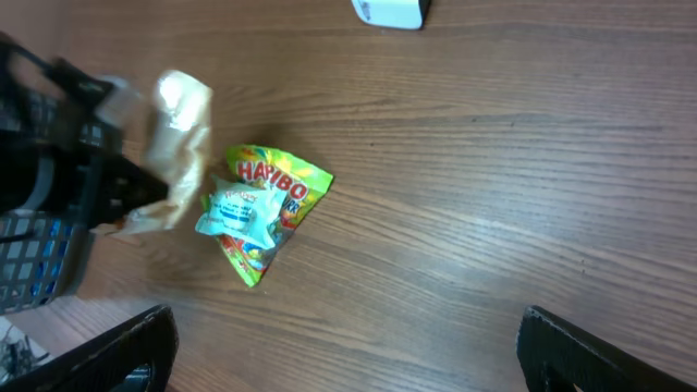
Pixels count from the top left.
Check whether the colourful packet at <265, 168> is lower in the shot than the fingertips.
no
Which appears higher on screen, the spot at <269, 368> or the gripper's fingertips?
the gripper's fingertips
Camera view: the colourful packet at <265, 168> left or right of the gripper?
left
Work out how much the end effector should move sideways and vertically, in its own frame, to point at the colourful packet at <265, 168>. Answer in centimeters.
10.4 left / 8.5 down
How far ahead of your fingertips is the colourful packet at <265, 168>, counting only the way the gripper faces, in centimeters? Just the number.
34.9
